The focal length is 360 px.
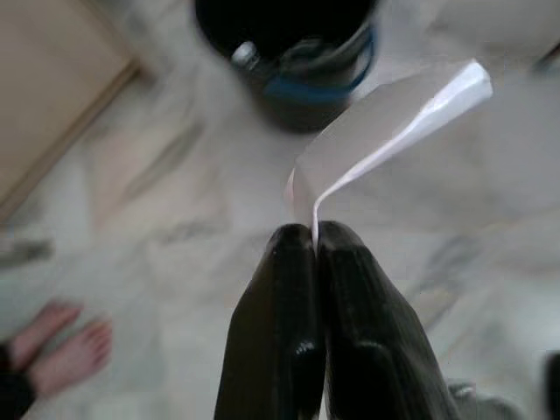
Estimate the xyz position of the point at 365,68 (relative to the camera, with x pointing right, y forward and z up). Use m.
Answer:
(0.143, 0.610, 0.242)

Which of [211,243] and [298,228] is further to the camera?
[211,243]

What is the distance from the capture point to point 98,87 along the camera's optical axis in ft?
2.55

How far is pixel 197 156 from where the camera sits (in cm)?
82.1

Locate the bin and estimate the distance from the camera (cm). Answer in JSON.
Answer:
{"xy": [289, 43], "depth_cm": 80.5}

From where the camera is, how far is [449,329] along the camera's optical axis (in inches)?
24.78

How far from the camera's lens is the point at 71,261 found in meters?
0.83

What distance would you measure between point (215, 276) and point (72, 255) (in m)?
0.36

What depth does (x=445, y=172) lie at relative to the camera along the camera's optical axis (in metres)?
0.75

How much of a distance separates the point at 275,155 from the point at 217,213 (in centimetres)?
18.5

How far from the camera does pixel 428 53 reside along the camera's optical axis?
2.620ft

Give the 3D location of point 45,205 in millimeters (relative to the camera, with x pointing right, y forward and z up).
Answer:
(-583, 862, 9)

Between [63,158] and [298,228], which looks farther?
[63,158]

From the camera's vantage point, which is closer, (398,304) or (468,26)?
(398,304)

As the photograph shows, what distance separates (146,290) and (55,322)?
214 millimetres

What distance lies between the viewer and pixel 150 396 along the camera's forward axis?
73.8 cm

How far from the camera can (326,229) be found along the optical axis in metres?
0.08

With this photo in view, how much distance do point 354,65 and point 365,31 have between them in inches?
2.10
